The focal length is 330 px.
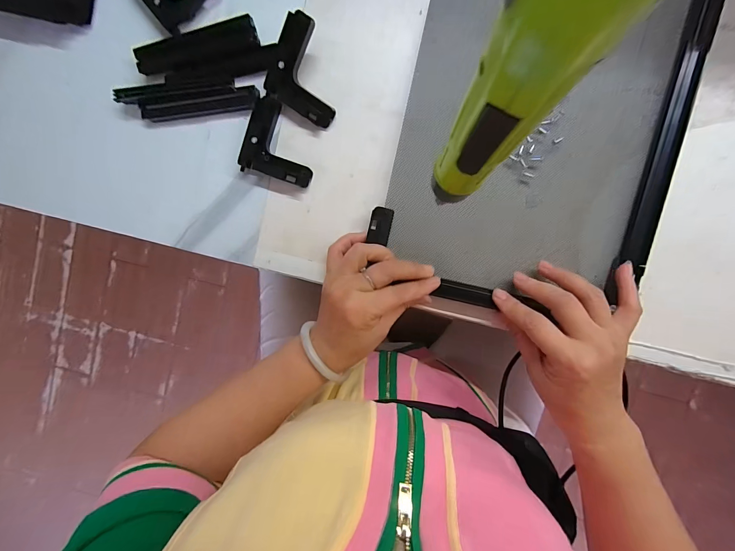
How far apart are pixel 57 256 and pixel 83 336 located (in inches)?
12.08

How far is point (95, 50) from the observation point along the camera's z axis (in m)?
0.353

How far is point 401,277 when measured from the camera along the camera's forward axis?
293 millimetres

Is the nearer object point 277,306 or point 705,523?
point 277,306

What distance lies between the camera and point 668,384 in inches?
41.17

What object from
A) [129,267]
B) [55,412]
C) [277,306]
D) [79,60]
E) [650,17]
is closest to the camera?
[650,17]

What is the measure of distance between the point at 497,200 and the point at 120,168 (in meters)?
0.400

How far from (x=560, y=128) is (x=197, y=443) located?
45.5 centimetres

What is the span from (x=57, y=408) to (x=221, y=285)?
0.902 m

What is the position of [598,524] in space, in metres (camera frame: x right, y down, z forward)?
(0.204, 0.220, 0.288)

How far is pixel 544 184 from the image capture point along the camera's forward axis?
1.018 ft

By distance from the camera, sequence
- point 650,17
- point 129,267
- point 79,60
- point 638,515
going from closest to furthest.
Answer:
point 638,515 < point 650,17 < point 79,60 < point 129,267

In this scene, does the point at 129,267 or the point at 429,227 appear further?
the point at 129,267

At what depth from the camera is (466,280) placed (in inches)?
13.19

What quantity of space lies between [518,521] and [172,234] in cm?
40.5

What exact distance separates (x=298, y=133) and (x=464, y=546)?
362 millimetres

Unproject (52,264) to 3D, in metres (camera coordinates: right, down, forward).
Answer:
(-1.147, -0.042, 1.183)

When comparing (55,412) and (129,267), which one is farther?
(55,412)

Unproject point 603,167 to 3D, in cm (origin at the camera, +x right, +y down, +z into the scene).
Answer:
(22.1, -10.2, 30.6)

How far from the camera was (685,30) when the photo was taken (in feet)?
0.959

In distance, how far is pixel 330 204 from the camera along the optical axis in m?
0.338

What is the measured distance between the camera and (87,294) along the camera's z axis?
118.8cm

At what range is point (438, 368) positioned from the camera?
43.5 cm
